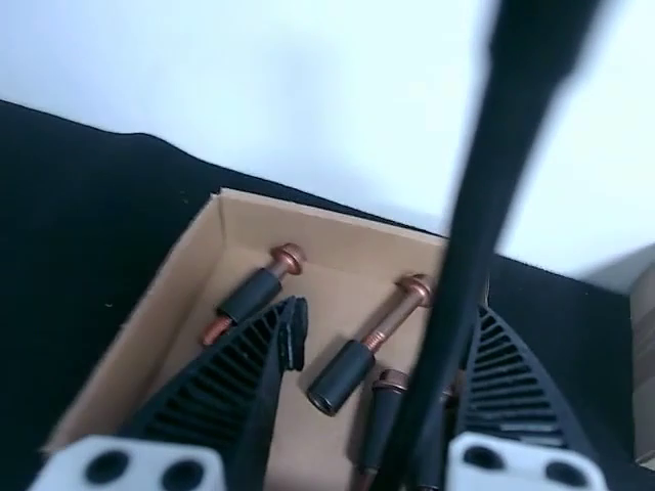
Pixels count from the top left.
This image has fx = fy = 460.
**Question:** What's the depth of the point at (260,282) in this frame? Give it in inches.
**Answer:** 10.1 inches

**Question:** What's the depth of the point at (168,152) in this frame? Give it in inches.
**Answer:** 13.0 inches

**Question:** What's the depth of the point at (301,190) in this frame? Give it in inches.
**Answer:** 12.7 inches

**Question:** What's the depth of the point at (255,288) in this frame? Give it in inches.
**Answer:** 10.0 inches

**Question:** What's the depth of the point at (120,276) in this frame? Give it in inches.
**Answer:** 10.4 inches

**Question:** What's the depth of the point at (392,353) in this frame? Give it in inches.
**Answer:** 10.0 inches

